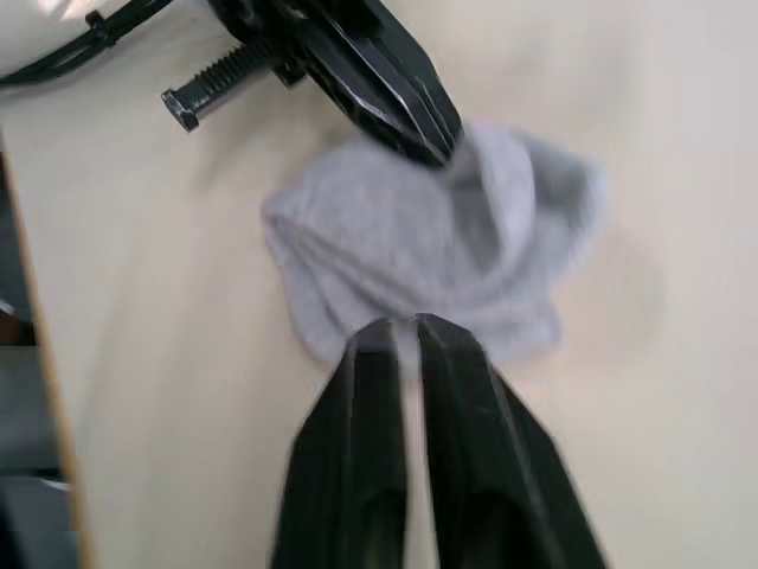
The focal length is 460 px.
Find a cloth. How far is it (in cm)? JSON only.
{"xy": [380, 236], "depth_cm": 14.6}
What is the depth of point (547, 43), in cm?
19.0
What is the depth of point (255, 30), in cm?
17.0
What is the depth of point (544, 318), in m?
0.128
